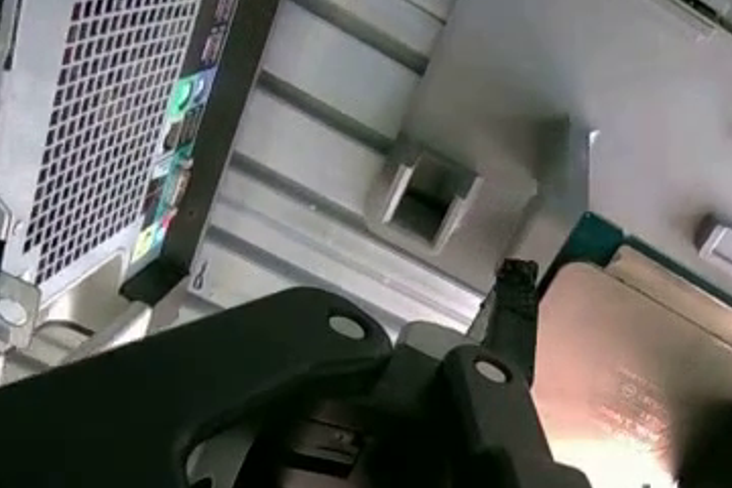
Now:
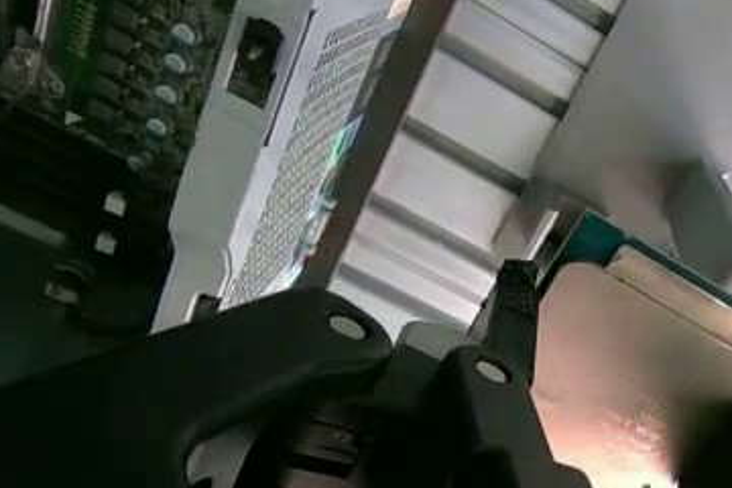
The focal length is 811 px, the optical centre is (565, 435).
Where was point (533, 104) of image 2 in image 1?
[393, 59]
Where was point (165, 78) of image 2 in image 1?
hidden
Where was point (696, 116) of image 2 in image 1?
[560, 71]
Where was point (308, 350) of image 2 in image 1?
on the gripper
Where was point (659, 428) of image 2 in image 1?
moved
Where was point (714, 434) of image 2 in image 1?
on the gripper
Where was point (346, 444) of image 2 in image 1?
on the gripper
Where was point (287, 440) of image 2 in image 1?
on the gripper
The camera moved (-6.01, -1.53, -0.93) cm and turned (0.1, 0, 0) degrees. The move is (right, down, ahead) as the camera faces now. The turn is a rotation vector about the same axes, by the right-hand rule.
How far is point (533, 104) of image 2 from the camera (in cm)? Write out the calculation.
In image 1: (393, 59)
Lens distortion: small
Corrected for the turn = (393, 59) rotated by (-0.1, 0, 0) degrees = (393, 61)
Parallax in x = 393 − 533 = -140 px
Pixels from centre = 393 − 565 = -172 px
Depth = (focal length × move right − pixels from centre × move ahead) ÷ parallax = (811 × (-6.01) − (-172) × (-0.93)) ÷ (-140) = (-4874.11 − 159.96) ÷ (-140) = -5034.07 ÷ (-140) = 36.0 cm
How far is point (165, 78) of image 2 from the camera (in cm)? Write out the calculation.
In image 1: hidden, so can't triangulate
Estimated depth ≈ 33.4 cm
